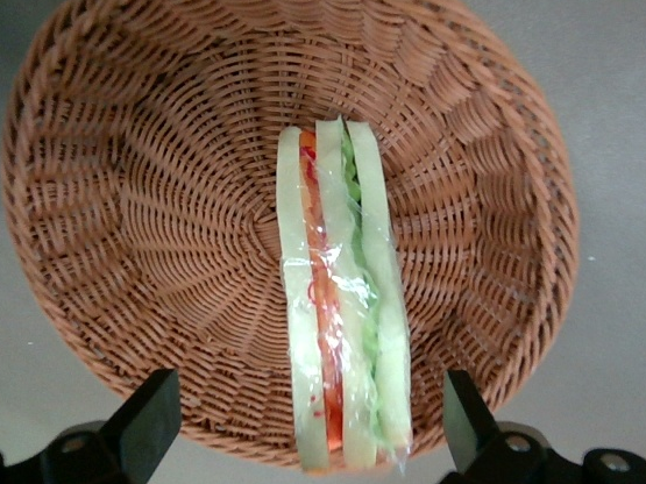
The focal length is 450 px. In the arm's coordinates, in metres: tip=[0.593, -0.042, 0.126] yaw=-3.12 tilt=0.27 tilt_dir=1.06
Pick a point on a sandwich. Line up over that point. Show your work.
Sandwich: pixel (340, 308)
Going straight down, the gripper lands at: (324, 344)
Offset right in the image ≈ 0.005 m
Offset up in the image ≈ 0.012 m
Image right, in the arm's axes = (cos(yaw), sin(yaw)) = (cos(-3.12), sin(-3.12)) = (-1.000, -0.022)
Image up, in the arm's axes = (-sin(yaw), cos(yaw)) = (0.022, -1.000)
Move = offset right · image right + offset up · image up = 0.005 · (-1.000, -0.022) + 0.012 · (0.022, -1.000) = (-0.005, -0.012) m
Target = tip + move = (0.593, -0.042) + (-0.005, -0.012) = (0.588, -0.054) m
Distance to move = √((-0.005)² + (-0.012)²) = 0.013 m
Lined up already (within 0.02 m)? 0.013 < 0.02, so yes
